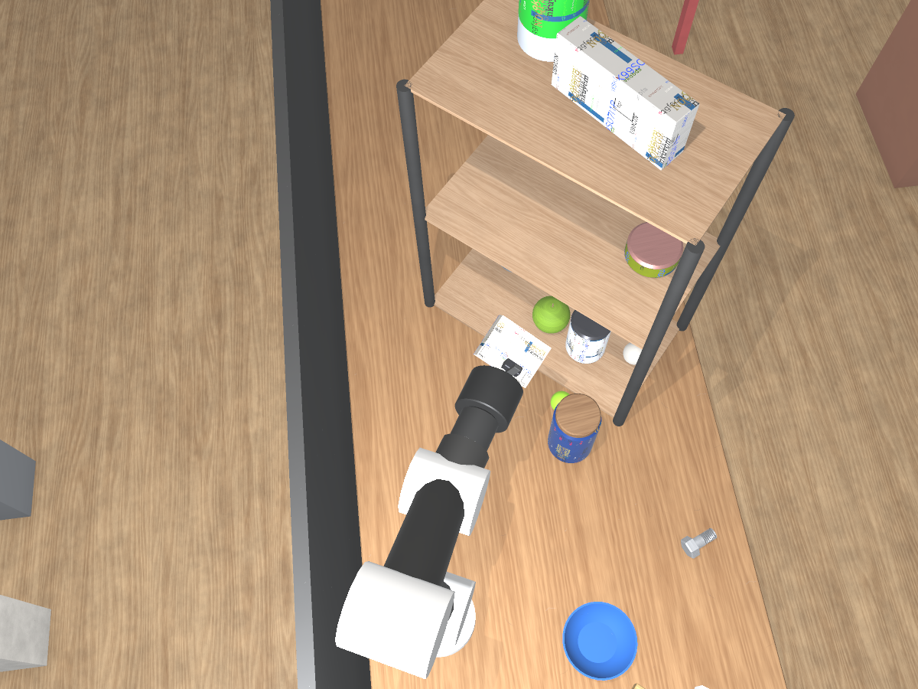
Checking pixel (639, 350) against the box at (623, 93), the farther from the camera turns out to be pixel (639, 350).
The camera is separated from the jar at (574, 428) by 136 centimeters.
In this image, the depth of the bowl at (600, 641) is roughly 136 centimeters.
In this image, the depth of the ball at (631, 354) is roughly 153 centimeters.
